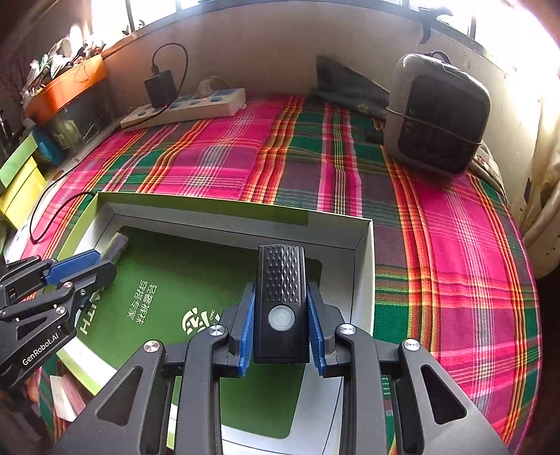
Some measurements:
<question>How far would I have to move to get from the spot at <176, 131> to the spot at <310, 148> in a straight line?
A: 209 mm B: 299 mm</question>
<answer>A</answer>
<question>How far would I have to move to get from the spot at <343, 272> to the spot at <269, 155> in a straight line?
A: 147 mm B: 85 mm C: 49 mm</question>
<answer>A</answer>
<question>How far would I have to move to get from the spot at <197, 77> to the spot at <239, 411> in a straight line?
A: 499 mm B: 299 mm C: 1392 mm D: 834 mm</question>
<answer>A</answer>
<question>does the spot at <176, 131> sit closer to the lens than the spot at <384, 255> does
A: Yes B: No</question>
<answer>B</answer>
<question>What's the distance to the spot at <343, 272> from the camera position?
A: 136 mm B: 290 mm</question>
<answer>A</answer>
<question>What's the distance to the spot at <310, 148> from the camera position?
A: 226 mm B: 433 mm</question>
<answer>A</answer>
<question>what is the distance from camera to the spot at <269, 155> minus the distance to the spot at <239, 411>
A: 127 mm B: 189 mm C: 280 mm</question>
<answer>A</answer>
<question>Work out how far the spot at <197, 77> is from the camera's viewpoint.
A: 326 mm B: 665 mm</question>
<answer>A</answer>
